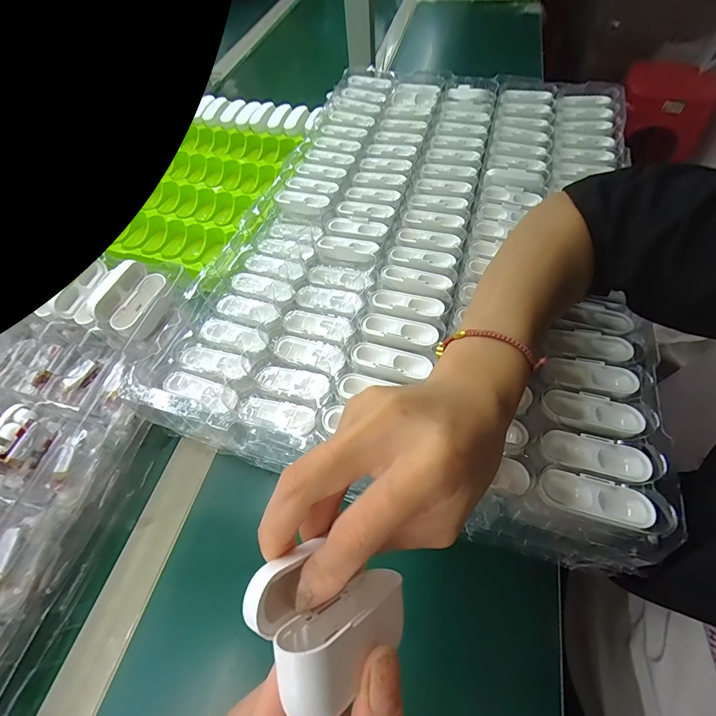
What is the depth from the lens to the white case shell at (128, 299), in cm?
32.6
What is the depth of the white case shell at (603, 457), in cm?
24.4
